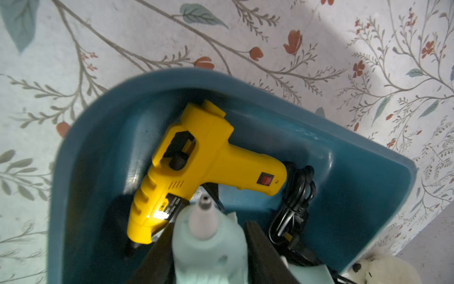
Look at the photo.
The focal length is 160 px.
Pointing the TCP at the yellow glue gun located at x=196, y=162 means moving it in the image up.
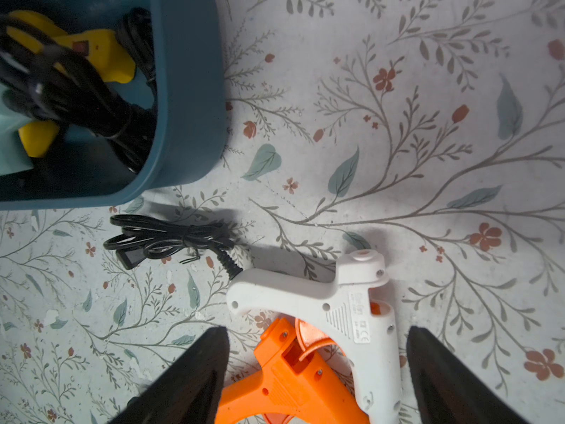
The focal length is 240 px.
Pointing the TCP at the orange glue gun located at x=284, y=370 means moving it in the image down.
